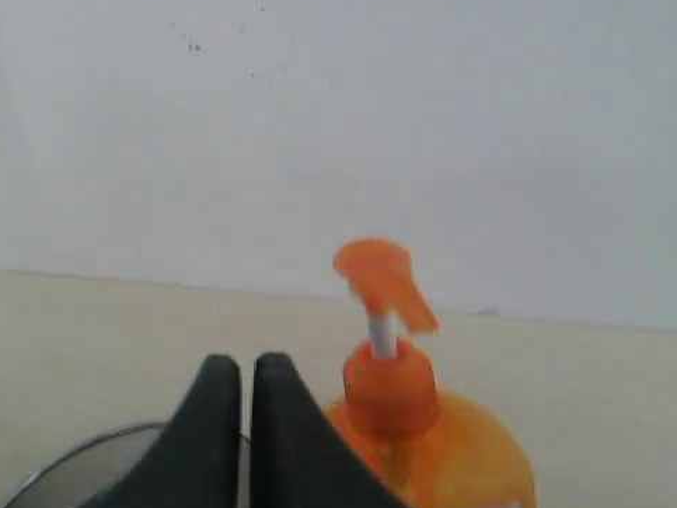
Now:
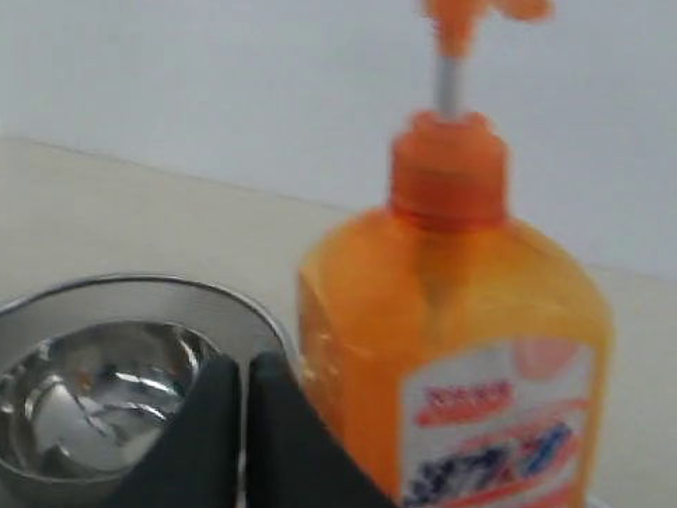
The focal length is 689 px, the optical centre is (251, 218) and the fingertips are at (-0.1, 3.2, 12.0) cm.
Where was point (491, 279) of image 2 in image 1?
[435, 471]
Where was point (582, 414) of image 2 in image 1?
out of view
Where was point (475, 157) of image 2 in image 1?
[409, 383]
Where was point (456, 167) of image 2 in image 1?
[396, 394]
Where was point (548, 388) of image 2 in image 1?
out of view
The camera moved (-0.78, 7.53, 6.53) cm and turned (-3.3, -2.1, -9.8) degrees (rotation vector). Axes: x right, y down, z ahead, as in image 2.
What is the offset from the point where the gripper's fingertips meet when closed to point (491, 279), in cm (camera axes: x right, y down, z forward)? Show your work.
Match in image 1: (435, 471)
Lens distortion: small
Without the rotation = (435, 471) rotated by (3.3, 2.1, 9.8) degrees = (416, 458)
Shift in y = 458 - 279 = 179 px
Pixels from centre = 458 - 218 = 240 px
Depth = (focal length * move down - pixels from centre * move ahead) / shift = (689 * 7.53 - 240 * 6.53) / 179 = (5188.17 - 1567.2) / 179 = 3620.97 / 179 = 20.2 cm
Right of the camera = (x - centre x) * depth / focal length = (491 - 251) * 20.2 / 689 = 7.0 cm
Down from the camera = (y - centre y) * depth / focal length = (279 - 218) * 20.2 / 689 = 1.8 cm
From the fingertips = (right, down, depth) - fingertips = (7.0, 1.8, 20.2) - (-0.1, 3.2, 12.0) = (7.1, -1.4, 8.2) cm
Would closing now pinch that exact spot? no
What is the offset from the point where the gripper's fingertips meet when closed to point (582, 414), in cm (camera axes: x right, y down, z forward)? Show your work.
Match in image 1: out of view, so can't triangulate
Depth: about 22.5 cm
Right of the camera = (x - centre x) * depth / focal length = (582 - 251) * 22.5 / 689 = 10.8 cm
Down from the camera = (y - centre y) * depth / focal length = (414 - 218) * 22.5 / 689 = 6.4 cm
From the fingertips = (right, down, depth) - fingertips = (10.8, 6.4, 22.5) - (-0.1, 3.2, 12.0) = (10.9, 3.2, 10.5) cm
Would closing now pinch that exact spot? no
